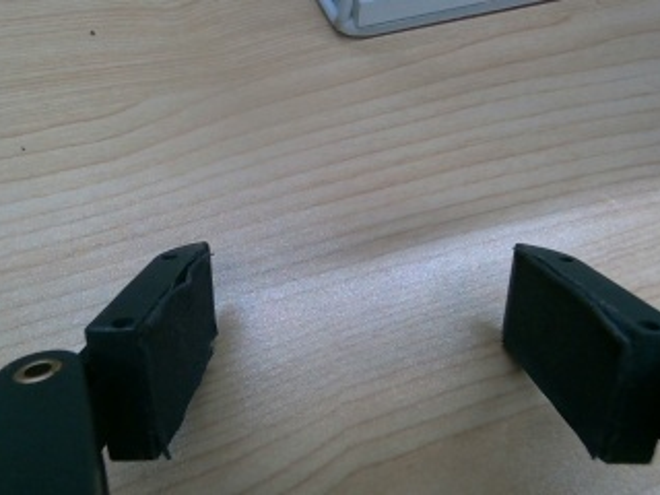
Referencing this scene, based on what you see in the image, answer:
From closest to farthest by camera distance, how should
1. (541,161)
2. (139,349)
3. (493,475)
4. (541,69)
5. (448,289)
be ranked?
(139,349), (493,475), (448,289), (541,161), (541,69)

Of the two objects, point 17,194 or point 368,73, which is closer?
point 17,194

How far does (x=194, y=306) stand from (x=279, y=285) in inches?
1.36

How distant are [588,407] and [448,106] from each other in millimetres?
102

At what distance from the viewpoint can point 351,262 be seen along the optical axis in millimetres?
116

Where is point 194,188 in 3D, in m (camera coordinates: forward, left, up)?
(0.126, 0.039, 0.017)

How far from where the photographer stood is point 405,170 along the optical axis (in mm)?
131

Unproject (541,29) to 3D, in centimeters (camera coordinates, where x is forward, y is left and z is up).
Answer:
(16.6, -7.7, 8.0)

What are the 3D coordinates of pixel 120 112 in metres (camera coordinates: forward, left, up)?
(0.140, 0.067, 0.043)

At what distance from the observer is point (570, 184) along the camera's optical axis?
0.428 feet

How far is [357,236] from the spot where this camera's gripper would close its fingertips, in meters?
0.01

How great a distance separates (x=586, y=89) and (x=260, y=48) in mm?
111

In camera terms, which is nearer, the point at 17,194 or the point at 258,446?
the point at 258,446

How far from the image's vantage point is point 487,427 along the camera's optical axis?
0.10 meters

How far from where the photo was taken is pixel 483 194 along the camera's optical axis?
12.8 cm

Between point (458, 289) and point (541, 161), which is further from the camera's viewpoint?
point (541, 161)

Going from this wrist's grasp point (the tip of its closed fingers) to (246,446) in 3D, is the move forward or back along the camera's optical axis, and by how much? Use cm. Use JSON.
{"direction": "back", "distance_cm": 2.0}

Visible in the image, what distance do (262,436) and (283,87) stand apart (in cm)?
10.7

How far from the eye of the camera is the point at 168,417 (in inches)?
2.71

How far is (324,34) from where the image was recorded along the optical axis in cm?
16.1

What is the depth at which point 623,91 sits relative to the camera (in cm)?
15.0

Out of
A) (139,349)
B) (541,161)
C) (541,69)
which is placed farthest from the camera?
(541,69)

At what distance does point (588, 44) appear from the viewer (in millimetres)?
162

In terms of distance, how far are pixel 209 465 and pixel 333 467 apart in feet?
0.08

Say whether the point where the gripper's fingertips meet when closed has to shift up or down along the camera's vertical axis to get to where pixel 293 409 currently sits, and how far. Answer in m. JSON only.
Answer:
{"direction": "down", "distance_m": 0.028}

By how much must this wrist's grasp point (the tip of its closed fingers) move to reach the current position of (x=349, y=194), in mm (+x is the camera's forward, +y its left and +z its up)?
(13, 1, 22)

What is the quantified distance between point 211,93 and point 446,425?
0.12 meters
